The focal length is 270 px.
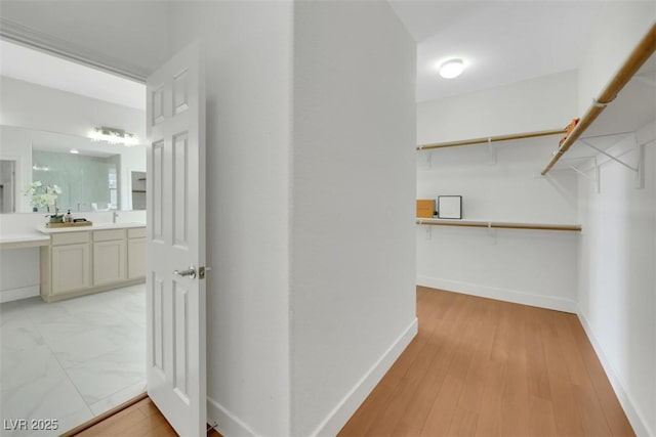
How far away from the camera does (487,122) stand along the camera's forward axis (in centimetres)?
329

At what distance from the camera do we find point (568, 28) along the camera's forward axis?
7.22 ft

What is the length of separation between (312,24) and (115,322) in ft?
10.6

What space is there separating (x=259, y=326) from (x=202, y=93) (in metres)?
1.13

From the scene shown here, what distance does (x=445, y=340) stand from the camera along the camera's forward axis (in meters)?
2.35

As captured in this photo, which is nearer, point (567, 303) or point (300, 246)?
point (300, 246)

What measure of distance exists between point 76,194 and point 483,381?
5.24m

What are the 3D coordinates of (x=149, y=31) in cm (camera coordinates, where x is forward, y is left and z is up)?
(170, 112, 117)

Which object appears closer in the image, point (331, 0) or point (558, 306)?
point (331, 0)

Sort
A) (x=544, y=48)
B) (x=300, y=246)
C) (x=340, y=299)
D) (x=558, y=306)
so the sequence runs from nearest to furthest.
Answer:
(x=300, y=246) → (x=340, y=299) → (x=544, y=48) → (x=558, y=306)

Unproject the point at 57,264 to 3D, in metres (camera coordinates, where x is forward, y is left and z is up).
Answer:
(3.31, 3.29, -0.56)

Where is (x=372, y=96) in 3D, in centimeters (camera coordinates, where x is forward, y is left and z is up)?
(174, -29, 78)

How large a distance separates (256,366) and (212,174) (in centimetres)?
100

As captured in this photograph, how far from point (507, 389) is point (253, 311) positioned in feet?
5.51

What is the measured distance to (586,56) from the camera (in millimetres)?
2496

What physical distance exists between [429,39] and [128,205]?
188 inches

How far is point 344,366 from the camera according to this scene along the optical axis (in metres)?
1.49

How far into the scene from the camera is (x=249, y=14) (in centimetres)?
129

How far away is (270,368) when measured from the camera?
122 centimetres

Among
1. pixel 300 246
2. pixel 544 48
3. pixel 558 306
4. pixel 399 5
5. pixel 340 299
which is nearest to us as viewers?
pixel 300 246

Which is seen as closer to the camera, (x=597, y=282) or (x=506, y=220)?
(x=597, y=282)

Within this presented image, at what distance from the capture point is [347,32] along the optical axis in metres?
1.48

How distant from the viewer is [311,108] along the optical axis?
1229mm
